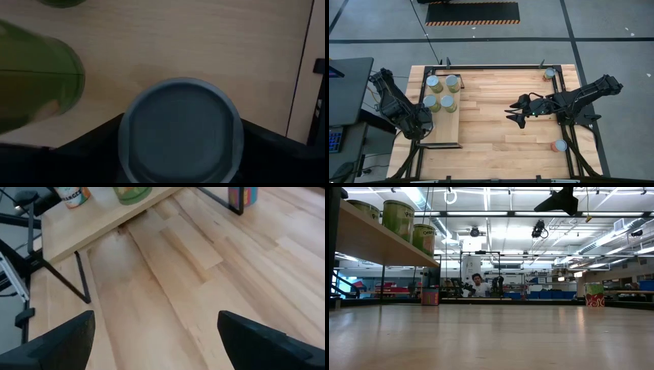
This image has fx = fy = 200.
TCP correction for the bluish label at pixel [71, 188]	15 cm to the left, 9 cm up.
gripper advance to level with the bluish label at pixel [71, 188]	36 cm.
